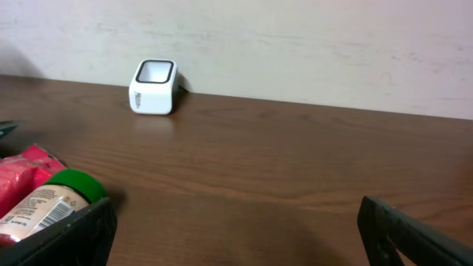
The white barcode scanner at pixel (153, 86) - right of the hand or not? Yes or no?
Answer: no
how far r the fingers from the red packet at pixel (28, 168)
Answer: around 31.1 cm
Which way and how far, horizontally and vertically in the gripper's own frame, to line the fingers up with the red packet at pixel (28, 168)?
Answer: 24.8 cm left, then 8.7 cm down
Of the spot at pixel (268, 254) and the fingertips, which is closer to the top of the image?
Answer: the fingertips
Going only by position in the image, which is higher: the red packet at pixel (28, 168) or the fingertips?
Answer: the red packet at pixel (28, 168)
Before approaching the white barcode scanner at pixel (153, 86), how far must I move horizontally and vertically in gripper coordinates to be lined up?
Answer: 16.6 cm left, then 4.5 cm down
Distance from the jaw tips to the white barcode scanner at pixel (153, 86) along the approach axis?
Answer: around 40.5 cm
